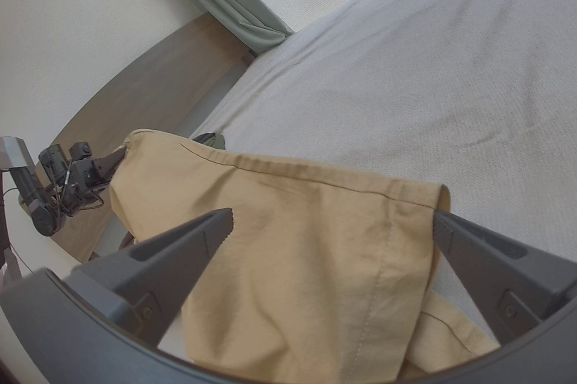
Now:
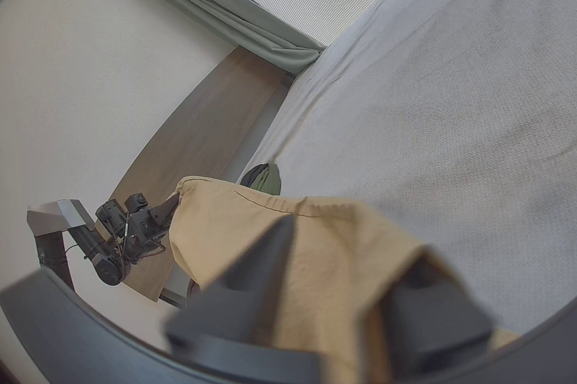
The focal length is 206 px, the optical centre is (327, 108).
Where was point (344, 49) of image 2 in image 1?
[310, 37]
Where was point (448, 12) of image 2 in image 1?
[412, 21]
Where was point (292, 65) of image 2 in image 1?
[256, 43]
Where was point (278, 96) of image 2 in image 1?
[236, 71]
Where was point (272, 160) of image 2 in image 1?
[219, 131]
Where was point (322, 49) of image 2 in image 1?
[289, 34]
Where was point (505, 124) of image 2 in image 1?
[434, 115]
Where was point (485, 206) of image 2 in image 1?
[406, 177]
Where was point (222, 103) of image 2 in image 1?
[178, 67]
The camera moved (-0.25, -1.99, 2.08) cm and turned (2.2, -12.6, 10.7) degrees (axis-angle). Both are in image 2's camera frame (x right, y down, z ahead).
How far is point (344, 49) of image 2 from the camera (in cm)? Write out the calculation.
In image 1: (310, 37)
Lens distortion: small
Corrected for the turn = (310, 37) rotated by (-2.2, 12.6, -10.7) degrees = (343, 46)
Shift in y = 46 - 49 = -3 px, too small to triangulate
Estimated depth ≈ 75.8 cm
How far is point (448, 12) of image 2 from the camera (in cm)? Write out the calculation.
In image 1: (412, 21)
Lens distortion: too large to triangulate
Estimated depth ≈ 27.6 cm
